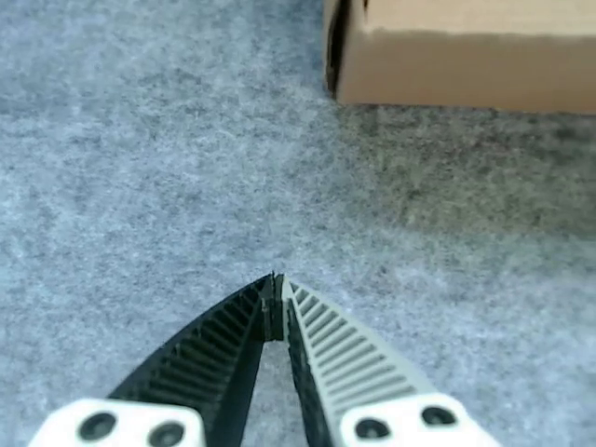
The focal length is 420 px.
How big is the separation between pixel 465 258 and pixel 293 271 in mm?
52

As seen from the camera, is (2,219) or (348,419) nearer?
(348,419)

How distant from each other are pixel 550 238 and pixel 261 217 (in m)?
0.09

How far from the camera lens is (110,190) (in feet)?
0.43

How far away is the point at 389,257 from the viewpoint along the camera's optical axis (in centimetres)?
12.9

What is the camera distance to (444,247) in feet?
0.42

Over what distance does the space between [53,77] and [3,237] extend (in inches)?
2.09

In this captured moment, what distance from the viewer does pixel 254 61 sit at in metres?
0.13

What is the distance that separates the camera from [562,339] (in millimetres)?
128

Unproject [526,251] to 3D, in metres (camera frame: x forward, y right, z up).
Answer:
(0.127, 0.069, -0.009)

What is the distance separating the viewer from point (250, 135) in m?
0.13

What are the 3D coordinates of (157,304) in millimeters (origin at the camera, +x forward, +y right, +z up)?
(132, -44, -26)

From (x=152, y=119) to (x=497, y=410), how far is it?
13.9cm

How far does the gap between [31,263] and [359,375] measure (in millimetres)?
110

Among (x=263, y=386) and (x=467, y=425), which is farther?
(x=263, y=386)

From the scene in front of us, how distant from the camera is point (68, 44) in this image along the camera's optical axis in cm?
13.2

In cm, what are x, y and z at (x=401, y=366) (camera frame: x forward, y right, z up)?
(8.7, 2.2, -3.0)

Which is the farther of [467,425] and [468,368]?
[468,368]

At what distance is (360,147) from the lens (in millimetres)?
129

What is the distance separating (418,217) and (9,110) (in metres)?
0.13

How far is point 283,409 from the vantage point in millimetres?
132
